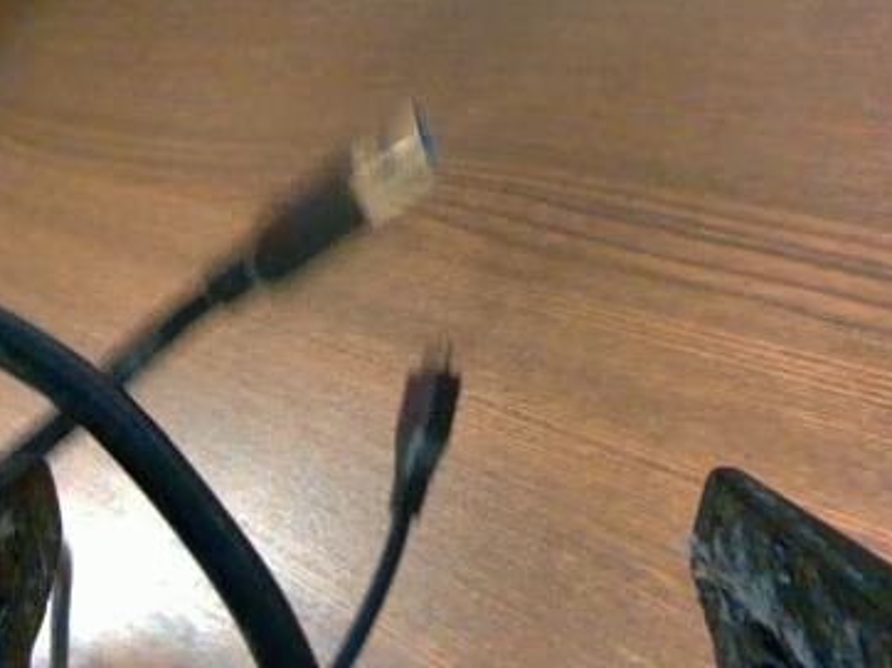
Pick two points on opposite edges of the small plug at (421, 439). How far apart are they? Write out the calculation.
True size ≈ 7.0 cm
Edge pixels: (405, 513), (441, 352)
Size in pixels = √((441 - 405)² + (513 - 352)²) = 165 px
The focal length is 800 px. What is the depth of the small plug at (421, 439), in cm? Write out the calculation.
Distance from the camera = focal length × true size / size in pixels = 800 × 7.0 / 165 = 33.9 cm
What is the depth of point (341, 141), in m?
0.436
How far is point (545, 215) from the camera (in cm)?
35.4
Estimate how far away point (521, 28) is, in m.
0.396
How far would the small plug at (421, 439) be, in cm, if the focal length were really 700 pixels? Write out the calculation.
Distance from the camera = focal length × true size / size in pixels = 700 × 7.0 / 165 = 29.7 cm
